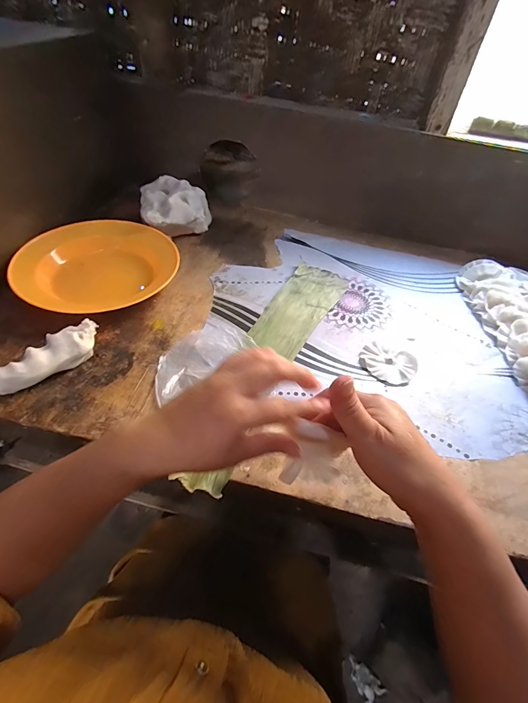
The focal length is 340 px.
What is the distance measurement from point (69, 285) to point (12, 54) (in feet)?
0.902

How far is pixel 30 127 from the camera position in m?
0.450

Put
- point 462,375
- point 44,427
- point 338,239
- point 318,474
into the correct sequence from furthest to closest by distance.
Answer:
point 338,239 → point 462,375 → point 44,427 → point 318,474

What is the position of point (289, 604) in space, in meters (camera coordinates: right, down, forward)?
(0.039, 0.390, 0.519)

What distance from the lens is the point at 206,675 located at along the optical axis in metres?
0.253

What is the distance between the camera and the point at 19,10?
680 mm

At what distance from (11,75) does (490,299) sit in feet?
2.348

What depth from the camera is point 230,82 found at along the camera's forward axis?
2.338 feet

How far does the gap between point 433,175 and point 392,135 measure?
10.0 centimetres

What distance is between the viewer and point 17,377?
0.349m

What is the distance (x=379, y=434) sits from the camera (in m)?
0.221

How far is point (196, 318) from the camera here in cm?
47.7

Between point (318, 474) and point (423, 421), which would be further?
point (423, 421)

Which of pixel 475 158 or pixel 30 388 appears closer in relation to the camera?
pixel 30 388

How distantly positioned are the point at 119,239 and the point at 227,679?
1.784 feet

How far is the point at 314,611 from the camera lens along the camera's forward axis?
508 millimetres

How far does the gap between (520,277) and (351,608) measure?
2.803 feet

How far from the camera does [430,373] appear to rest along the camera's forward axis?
44.1 cm

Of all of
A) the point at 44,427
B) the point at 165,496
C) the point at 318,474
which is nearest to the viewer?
the point at 318,474

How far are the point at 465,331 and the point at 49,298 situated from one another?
0.593 meters

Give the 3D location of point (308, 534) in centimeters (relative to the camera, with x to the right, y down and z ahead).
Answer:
(7.4, 30.6, 56.0)

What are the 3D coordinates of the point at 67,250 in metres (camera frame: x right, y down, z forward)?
(-0.300, -0.155, 0.514)

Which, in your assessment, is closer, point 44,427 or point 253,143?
point 44,427
